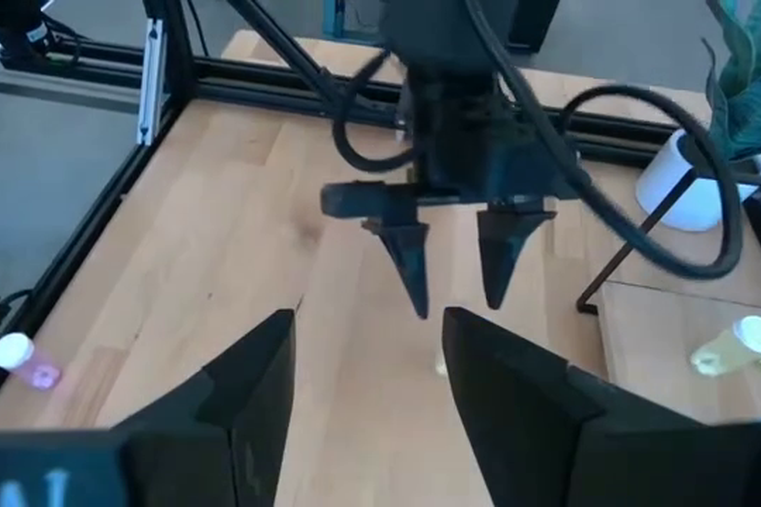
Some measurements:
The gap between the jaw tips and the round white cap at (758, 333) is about 36cm.
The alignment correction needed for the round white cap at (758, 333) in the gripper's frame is 29cm to the right and 11cm down.
